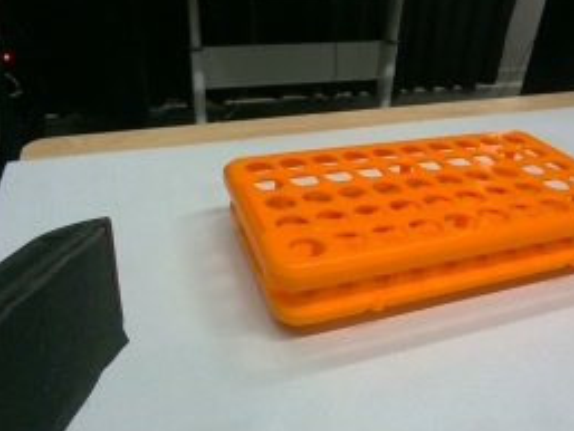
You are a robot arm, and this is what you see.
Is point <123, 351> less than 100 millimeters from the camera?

Nope

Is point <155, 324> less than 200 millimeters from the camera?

Nope

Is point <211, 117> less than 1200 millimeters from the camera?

Nope

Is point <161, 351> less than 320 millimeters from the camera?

Yep

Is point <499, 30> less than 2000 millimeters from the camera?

Nope

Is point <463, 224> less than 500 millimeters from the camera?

Yep

